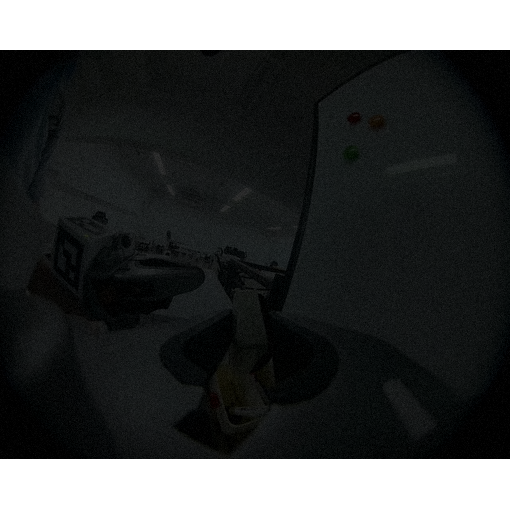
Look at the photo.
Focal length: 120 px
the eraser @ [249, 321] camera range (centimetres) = 9
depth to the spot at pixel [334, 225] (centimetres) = 15
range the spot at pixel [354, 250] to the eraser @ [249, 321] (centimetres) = 14
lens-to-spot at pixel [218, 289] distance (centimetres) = 113
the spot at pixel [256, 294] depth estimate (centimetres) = 11
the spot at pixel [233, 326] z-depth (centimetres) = 9
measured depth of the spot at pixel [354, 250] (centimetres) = 12
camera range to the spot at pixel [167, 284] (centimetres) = 11
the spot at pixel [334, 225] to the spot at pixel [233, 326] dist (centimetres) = 18
